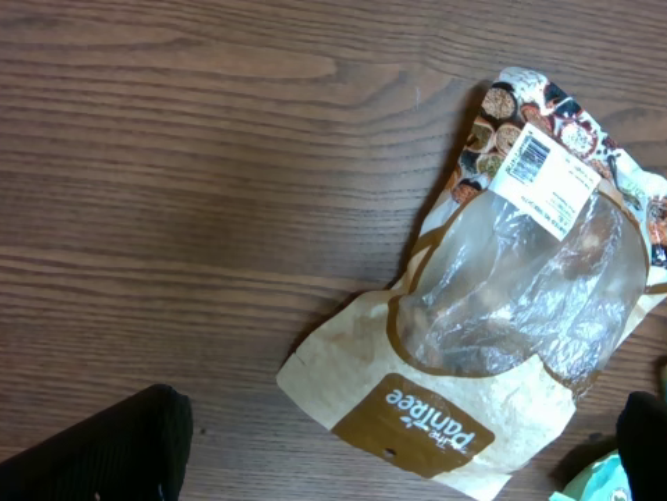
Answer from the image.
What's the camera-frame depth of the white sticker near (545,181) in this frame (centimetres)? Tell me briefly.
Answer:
About 21.6 centimeters from the camera.
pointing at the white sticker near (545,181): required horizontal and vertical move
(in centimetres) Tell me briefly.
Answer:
Roughly 7.0 centimeters to the right and 0.7 centimeters up.
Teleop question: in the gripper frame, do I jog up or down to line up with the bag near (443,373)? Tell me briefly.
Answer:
Shift down.
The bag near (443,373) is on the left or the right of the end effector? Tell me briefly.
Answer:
Going by the photo, right.
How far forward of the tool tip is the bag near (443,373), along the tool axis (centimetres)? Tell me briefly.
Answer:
About 10.2 centimeters along the axis.
